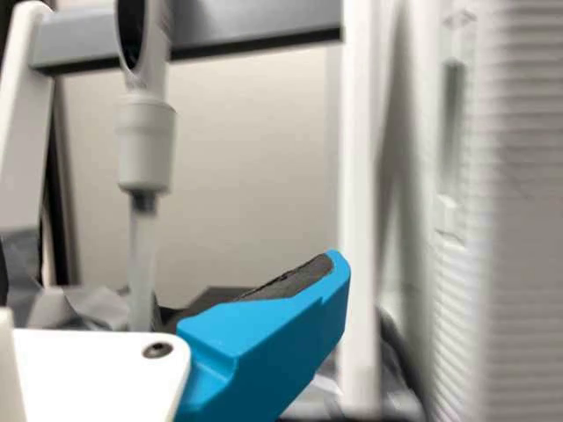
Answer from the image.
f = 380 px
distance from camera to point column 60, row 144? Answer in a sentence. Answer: The picture puts point column 60, row 144 at a depth of 116.1 cm.
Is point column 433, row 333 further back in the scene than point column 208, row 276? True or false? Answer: false
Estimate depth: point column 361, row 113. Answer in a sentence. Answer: Point column 361, row 113 appears at a camera distance of 22.9 cm.
